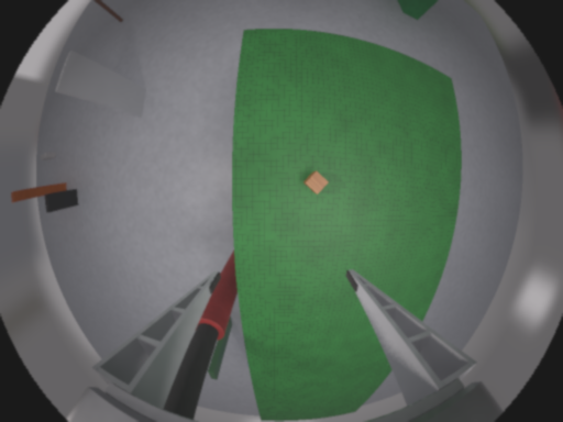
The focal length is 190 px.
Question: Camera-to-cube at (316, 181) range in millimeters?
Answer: Around 321 mm

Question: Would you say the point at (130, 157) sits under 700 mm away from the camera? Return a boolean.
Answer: False

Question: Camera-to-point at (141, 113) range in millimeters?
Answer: Around 1097 mm

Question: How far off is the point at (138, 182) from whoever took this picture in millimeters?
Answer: Around 1227 mm

